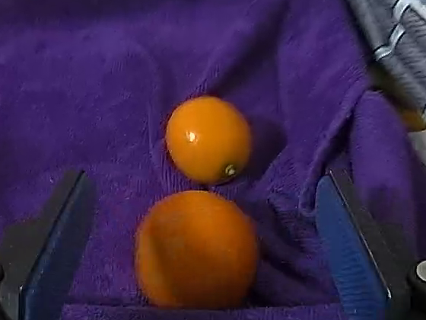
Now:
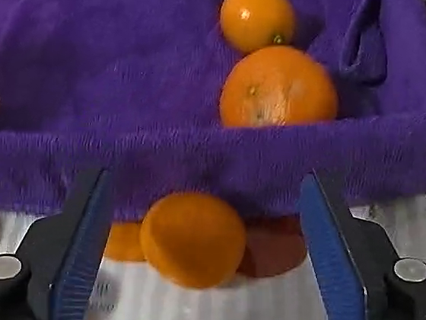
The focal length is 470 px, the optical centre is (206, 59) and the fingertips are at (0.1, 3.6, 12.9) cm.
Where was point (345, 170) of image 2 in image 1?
out of view
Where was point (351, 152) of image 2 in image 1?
out of view
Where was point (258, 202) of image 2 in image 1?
out of view
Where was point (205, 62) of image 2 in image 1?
[150, 182]
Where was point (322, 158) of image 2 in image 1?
out of view
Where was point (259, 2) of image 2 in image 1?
[209, 124]
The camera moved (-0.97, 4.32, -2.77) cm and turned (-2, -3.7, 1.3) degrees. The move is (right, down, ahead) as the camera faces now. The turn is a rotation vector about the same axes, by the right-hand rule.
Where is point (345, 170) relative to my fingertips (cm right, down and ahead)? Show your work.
Match in image 1: out of view, so can't triangulate
Estimated depth ≈ 14.2 cm
Right of the camera ≈ 4.4 cm
Down from the camera ≈ 3.5 cm
Offset = (right, down, depth) − fingertips = (4.4, 3.5, 14.2) − (0.1, 3.6, 12.9) = (4.3, -0.1, 1.3) cm
Between the fingers? maybe
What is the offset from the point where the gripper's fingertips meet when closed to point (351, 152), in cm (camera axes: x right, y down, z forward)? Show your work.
Match in image 1: out of view, so can't triangulate
Estimated depth ≈ 13.9 cm
Right of the camera ≈ 4.5 cm
Down from the camera ≈ 2.9 cm
Offset = (right, down, depth) − fingertips = (4.5, 2.9, 13.9) − (0.1, 3.6, 12.9) = (4.4, -0.7, 1.0) cm
Between the fingers? maybe
